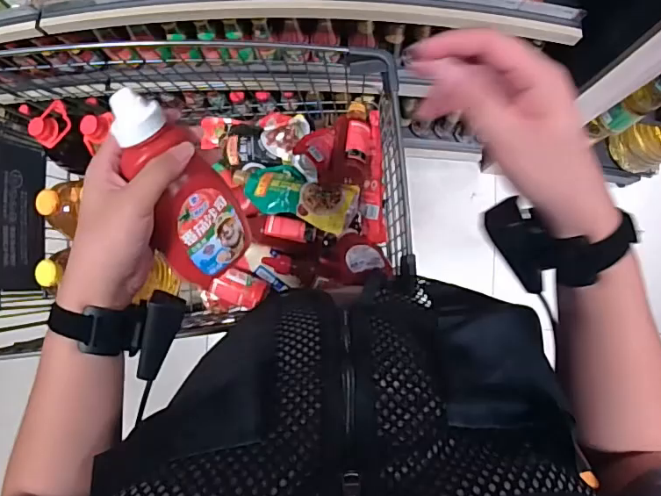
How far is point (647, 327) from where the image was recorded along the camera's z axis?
32.9 centimetres

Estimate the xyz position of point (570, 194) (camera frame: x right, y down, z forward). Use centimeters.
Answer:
(14.5, -3.4, 30.2)

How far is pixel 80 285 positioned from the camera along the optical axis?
0.354 m

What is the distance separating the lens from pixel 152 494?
0.764 ft

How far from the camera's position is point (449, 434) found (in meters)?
0.273

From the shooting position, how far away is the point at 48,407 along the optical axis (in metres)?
0.341

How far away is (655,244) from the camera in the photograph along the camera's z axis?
5.113ft

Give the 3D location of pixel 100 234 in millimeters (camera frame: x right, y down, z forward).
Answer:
(-158, -11, 350)

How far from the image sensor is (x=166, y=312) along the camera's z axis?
1.327 feet

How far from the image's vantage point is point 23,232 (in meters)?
0.819

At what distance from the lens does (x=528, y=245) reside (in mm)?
358

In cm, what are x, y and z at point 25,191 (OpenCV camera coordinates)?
(-52.3, -10.6, 82.7)
